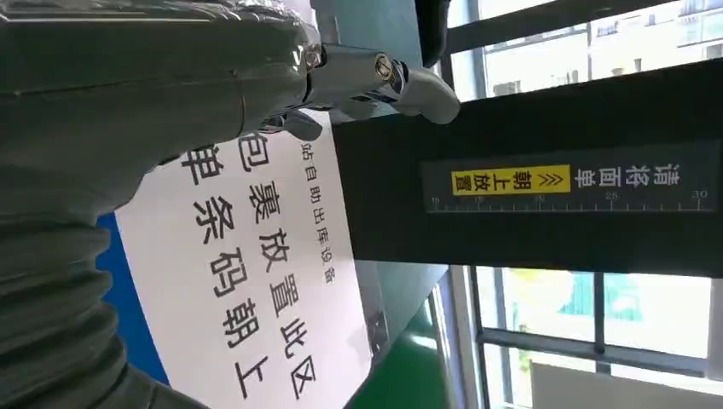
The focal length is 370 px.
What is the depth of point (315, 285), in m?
0.326
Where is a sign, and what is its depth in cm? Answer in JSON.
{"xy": [658, 178], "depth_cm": 23.7}
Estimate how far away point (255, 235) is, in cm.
26.5
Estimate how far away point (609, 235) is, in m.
0.261
